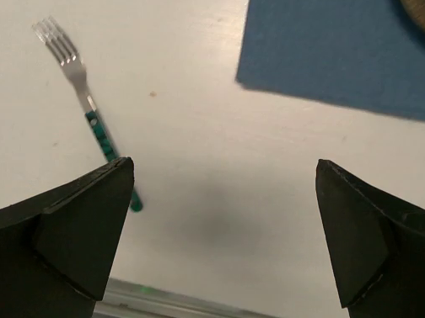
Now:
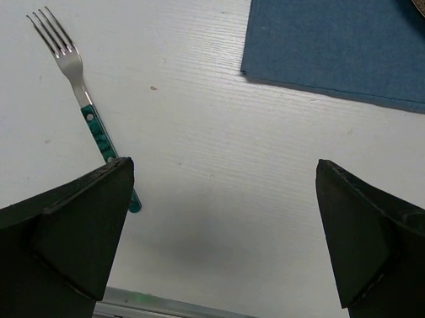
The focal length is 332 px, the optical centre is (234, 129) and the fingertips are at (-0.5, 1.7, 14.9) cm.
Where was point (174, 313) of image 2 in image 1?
[177, 304]
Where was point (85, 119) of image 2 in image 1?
[89, 123]
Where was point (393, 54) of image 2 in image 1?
[389, 61]
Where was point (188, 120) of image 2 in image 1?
[186, 126]
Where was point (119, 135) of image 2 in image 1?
[121, 139]
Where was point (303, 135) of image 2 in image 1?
[298, 141]
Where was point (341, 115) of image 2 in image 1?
[335, 122]
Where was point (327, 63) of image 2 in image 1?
[322, 71]
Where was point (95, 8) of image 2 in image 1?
[97, 17]
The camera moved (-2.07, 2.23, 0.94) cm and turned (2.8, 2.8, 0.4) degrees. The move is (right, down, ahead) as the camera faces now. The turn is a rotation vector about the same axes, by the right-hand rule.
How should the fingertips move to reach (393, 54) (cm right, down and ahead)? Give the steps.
Same point in image 1: (389, 61)
Lens distortion: small
Corrected for the turn = (389, 61) rotated by (-2.8, -2.8, -0.4) degrees = (368, 78)
Shift in x = 368 - 393 = -25 px
Pixels from centre = 368 - 234 = 134 px
Depth = (focal length * move right - pixels from centre * move ahead) / shift = (332 * (-2.07) - 134 * 0.94) / (-25) = (-687.24 - 125.96) / (-25) = -813.2 / (-25) = 32.5 cm
Right of the camera = (x - centre x) * depth / focal length = (393 - 234) * 32.5 / 332 = 15.6 cm
Down from the camera = (y - centre y) * depth / focal length = (54 - 129) * 32.5 / 332 = -7.3 cm
From the fingertips = (right, down, depth) - fingertips = (15.6, -7.3, 32.5) - (-0.5, 1.7, 14.9) = (16.1, -9.0, 17.6) cm
If I closed now, would that point be between the fingertips? no
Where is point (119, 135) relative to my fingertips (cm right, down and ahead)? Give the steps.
Same point in image 1: (121, 139)
Lens distortion: small
Corrected for the turn = (121, 139) rotated by (-2.8, -2.8, -0.4) degrees = (102, 156)
Shift in y = 156 - 135 = 21 px
Pixels from centre = 156 - 129 = 27 px
Depth = (focal length * move down - pixels from centre * move ahead) / shift = (332 * 2.23 - 27 * 0.94) / 21 = (740.36 - 25.38) / 21 = 714.98 / 21 = 34.0 cm
Right of the camera = (x - centre x) * depth / focal length = (119 - 234) * 34.0 / 332 = -11.8 cm
Down from the camera = (y - centre y) * depth / focal length = (135 - 129) * 34.0 / 332 = 0.6 cm
From the fingertips = (right, down, depth) - fingertips = (-11.8, 0.6, 34.0) - (-0.5, 1.7, 14.9) = (-11.3, -1.1, 19.1) cm
If I closed now, would that point be between the fingertips? no
